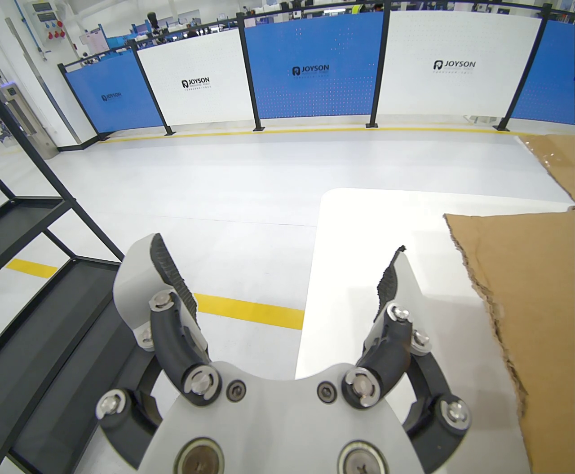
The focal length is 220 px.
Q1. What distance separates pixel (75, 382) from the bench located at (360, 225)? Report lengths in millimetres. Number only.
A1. 1024

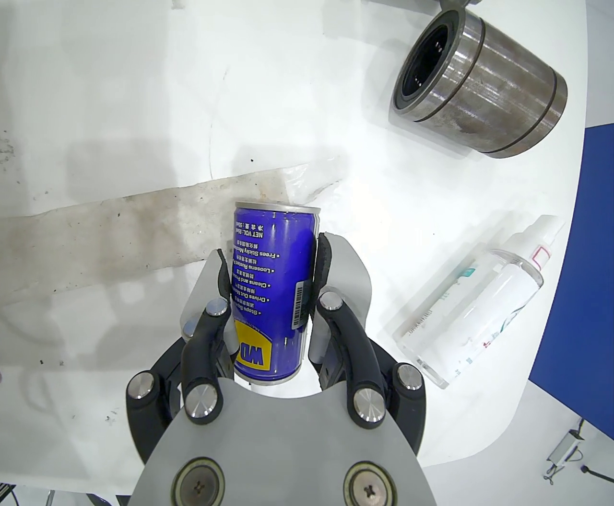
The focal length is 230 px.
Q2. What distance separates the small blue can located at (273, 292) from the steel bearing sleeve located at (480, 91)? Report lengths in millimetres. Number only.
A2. 133

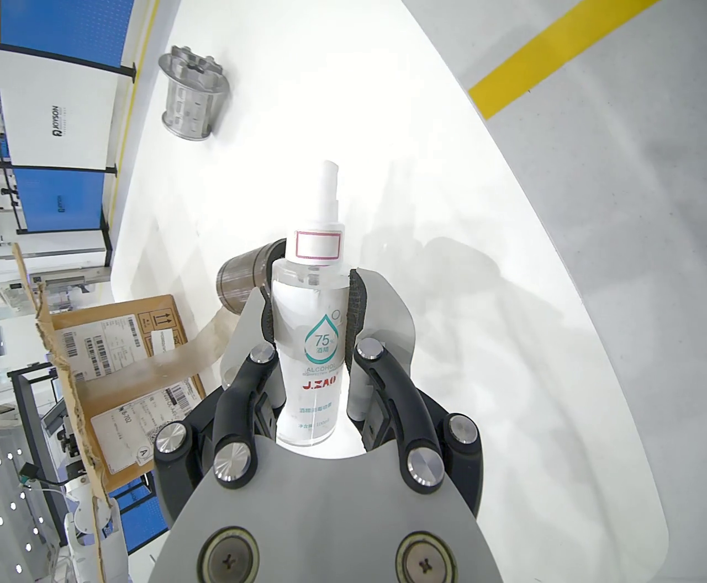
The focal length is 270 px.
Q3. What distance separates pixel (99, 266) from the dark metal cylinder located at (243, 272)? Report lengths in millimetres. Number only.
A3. 5852

